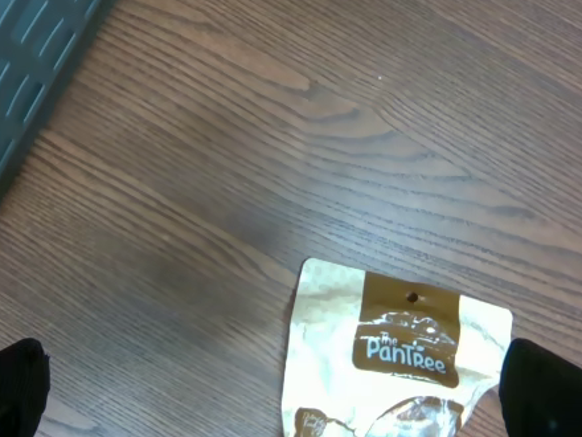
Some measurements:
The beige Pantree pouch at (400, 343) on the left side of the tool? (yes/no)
No.
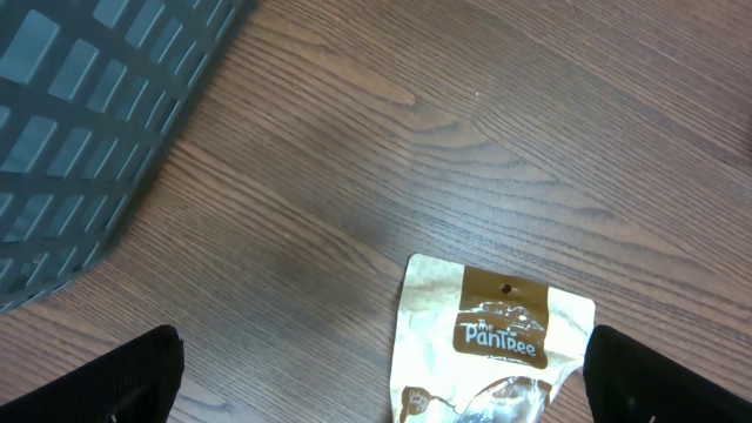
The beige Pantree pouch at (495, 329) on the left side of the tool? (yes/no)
No.
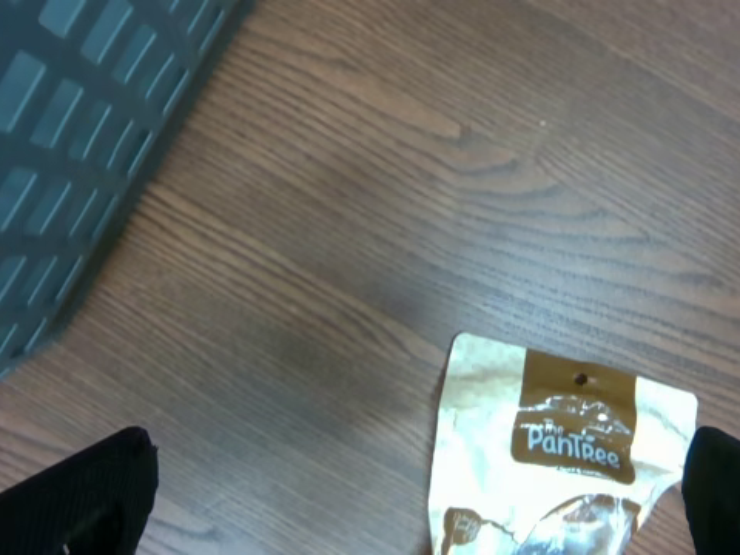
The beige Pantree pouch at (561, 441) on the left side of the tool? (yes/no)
No.
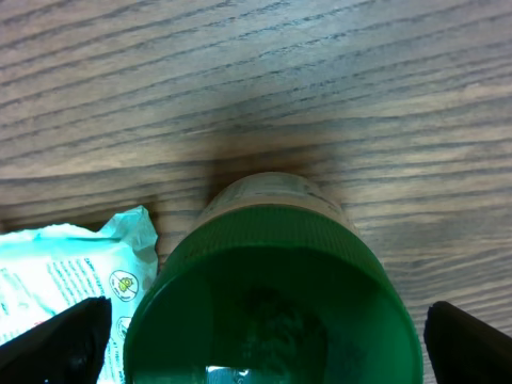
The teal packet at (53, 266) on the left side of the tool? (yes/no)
Yes.
